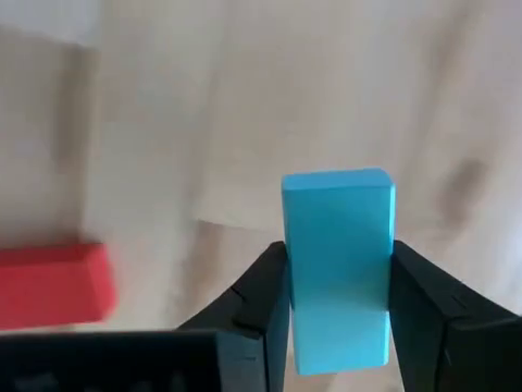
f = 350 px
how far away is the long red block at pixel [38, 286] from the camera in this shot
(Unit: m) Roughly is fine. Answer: About 0.13 m from the camera.
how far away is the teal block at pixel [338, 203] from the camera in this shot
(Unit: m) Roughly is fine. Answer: About 0.09 m from the camera.
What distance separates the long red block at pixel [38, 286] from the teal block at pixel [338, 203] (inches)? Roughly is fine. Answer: Best guess: 5 in.
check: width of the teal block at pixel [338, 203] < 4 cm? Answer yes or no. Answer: yes
